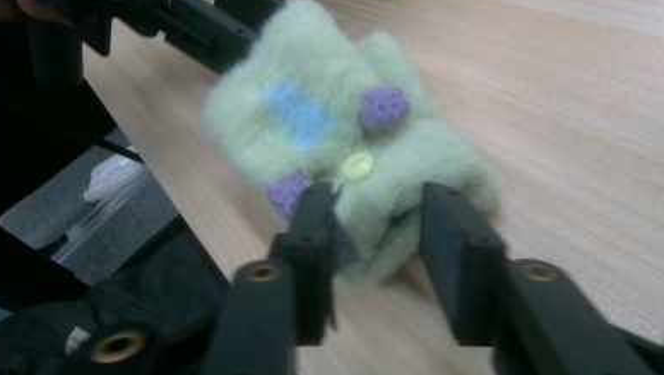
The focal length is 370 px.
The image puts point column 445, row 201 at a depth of 83 mm.
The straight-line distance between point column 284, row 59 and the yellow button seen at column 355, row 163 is 52 mm.
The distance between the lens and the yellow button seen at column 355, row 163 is 101 mm.
